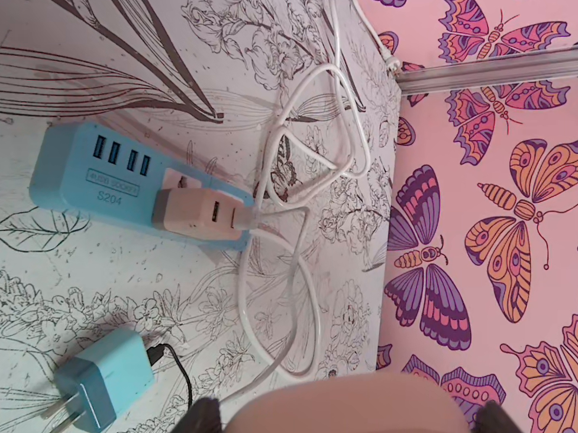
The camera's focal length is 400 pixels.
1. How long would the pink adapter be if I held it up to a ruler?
About 0.066 metres
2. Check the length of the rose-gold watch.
Not found
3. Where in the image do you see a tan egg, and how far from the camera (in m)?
Not visible
